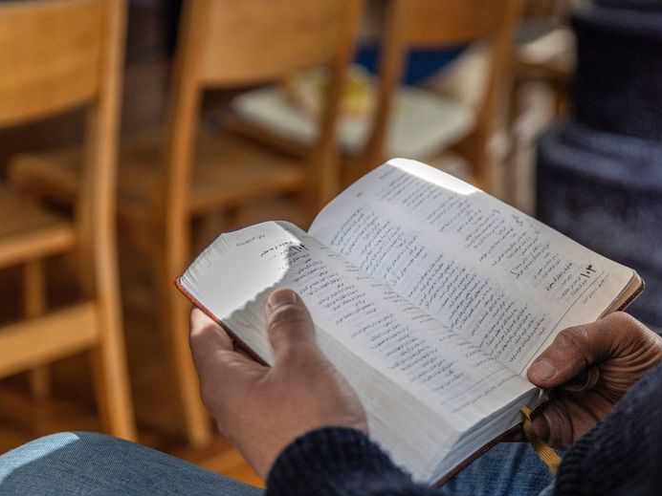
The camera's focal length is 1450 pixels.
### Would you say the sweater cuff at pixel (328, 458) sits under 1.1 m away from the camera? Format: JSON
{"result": true}

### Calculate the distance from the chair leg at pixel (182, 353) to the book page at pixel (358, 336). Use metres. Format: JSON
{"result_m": 0.95}

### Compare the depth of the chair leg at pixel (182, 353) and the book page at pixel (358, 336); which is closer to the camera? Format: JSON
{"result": "book page"}

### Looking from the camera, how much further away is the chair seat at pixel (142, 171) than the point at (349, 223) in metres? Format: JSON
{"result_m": 0.92}

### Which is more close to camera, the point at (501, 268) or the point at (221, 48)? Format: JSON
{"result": "point at (501, 268)"}

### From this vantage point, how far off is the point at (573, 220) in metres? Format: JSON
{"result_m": 1.84}

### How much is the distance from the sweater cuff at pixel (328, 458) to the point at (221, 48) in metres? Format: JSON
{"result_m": 0.97}

